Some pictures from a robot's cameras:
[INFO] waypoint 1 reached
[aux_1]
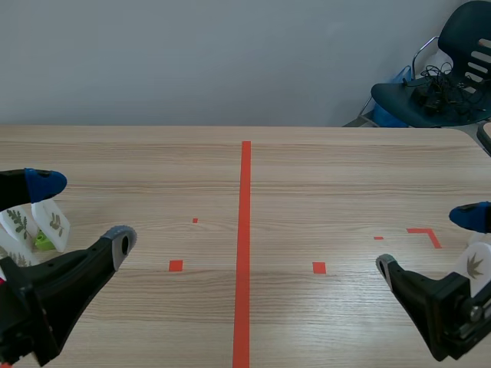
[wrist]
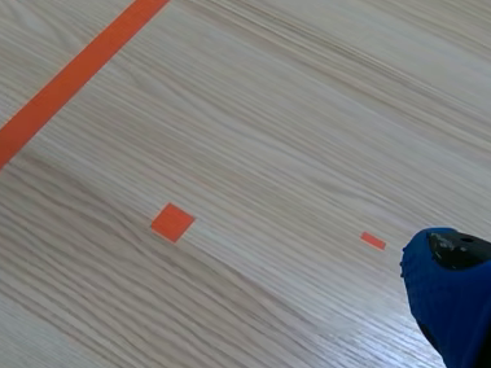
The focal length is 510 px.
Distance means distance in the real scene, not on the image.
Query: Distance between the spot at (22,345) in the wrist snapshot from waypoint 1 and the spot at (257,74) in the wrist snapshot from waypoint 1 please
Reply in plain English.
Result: Straight-line distance, the spot at (22,345) in the wrist snapshot from waypoint 1 to the spot at (257,74) in the wrist snapshot from waypoint 1: 229 millimeters.
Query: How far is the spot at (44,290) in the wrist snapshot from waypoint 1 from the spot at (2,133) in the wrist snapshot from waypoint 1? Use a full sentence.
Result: Measured in 3D, the distance from the spot at (44,290) in the wrist snapshot from waypoint 1 to the spot at (2,133) in the wrist snapshot from waypoint 1 is 108 millimeters.
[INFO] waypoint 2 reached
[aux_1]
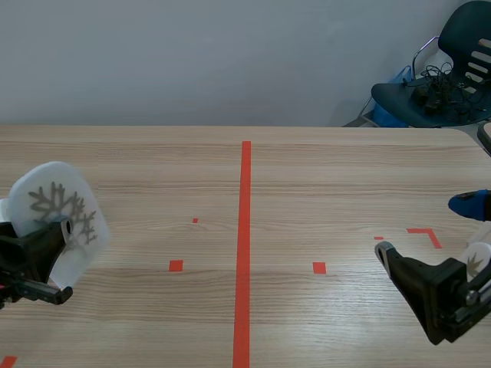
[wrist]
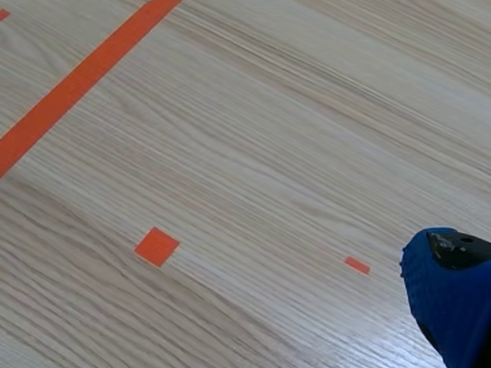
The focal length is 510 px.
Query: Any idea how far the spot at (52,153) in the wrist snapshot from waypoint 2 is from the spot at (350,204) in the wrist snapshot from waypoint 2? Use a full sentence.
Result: The direct distance between the spot at (52,153) in the wrist snapshot from waypoint 2 and the spot at (350,204) in the wrist snapshot from waypoint 2 works out to 194 millimeters.
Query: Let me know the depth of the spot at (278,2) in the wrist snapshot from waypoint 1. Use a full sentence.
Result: Along the camera's viewing axis, the spot at (278,2) in the wrist snapshot from waypoint 1 is 399 millimeters out.
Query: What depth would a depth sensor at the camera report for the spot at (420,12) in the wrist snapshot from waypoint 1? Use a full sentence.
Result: Seen from the camera, the spot at (420,12) in the wrist snapshot from waypoint 1 lies at a depth of 411 millimeters.
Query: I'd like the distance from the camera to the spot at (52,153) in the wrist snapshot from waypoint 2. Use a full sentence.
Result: The image puts the spot at (52,153) in the wrist snapshot from waypoint 2 at a depth of 323 millimeters.
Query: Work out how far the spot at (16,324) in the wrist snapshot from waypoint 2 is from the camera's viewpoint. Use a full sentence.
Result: The image puts the spot at (16,324) in the wrist snapshot from waypoint 2 at a depth of 266 millimeters.
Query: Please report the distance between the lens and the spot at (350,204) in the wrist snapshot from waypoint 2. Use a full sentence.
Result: The image puts the spot at (350,204) in the wrist snapshot from waypoint 2 at a depth of 332 millimeters.
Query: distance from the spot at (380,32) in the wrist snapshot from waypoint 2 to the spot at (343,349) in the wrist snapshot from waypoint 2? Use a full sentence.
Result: The 3D distance between the spot at (380,32) in the wrist snapshot from waypoint 2 and the spot at (343,349) in the wrist snapshot from waypoint 2 comes to 259 millimeters.
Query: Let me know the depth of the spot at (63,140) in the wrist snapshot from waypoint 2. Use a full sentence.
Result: Along the camera's viewing axis, the spot at (63,140) in the wrist snapshot from waypoint 2 is 329 millimeters out.
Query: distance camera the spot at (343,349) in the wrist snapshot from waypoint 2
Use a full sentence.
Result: In camera coordinates, the spot at (343,349) in the wrist snapshot from waypoint 2 has a depth of 282 millimeters.
